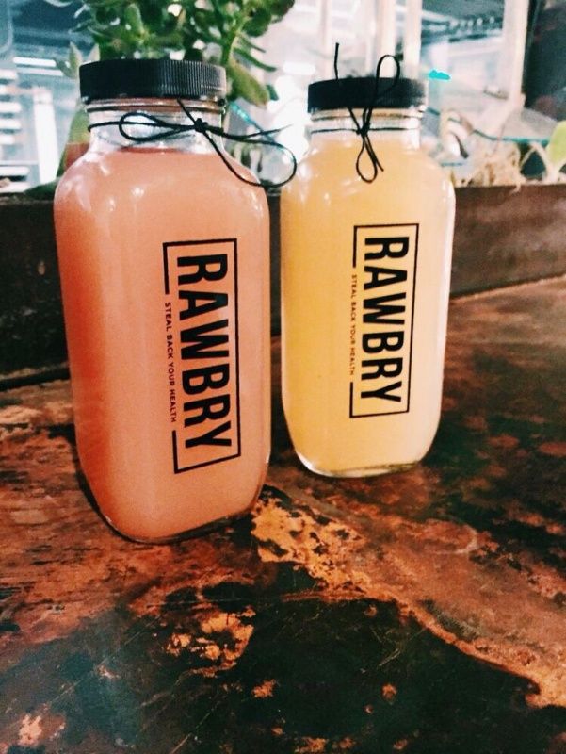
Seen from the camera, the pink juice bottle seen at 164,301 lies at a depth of 15.5 in.
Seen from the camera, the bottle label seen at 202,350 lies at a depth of 16.1 in.
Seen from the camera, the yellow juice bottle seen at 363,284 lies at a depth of 17.6 in.
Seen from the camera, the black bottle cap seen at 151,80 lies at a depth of 14.8 in.
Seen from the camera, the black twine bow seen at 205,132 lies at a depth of 15.5 in.
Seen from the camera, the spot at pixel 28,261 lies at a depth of 22.8 in.
